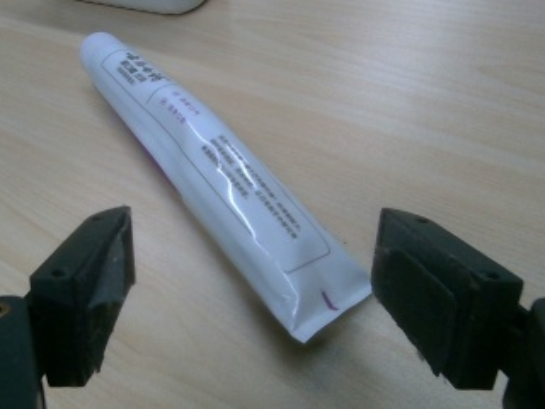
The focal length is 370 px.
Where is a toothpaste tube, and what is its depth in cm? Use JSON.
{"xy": [288, 256], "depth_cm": 11.9}
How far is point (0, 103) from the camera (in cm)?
23.2
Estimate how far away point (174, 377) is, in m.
0.13
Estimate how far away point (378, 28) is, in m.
0.22
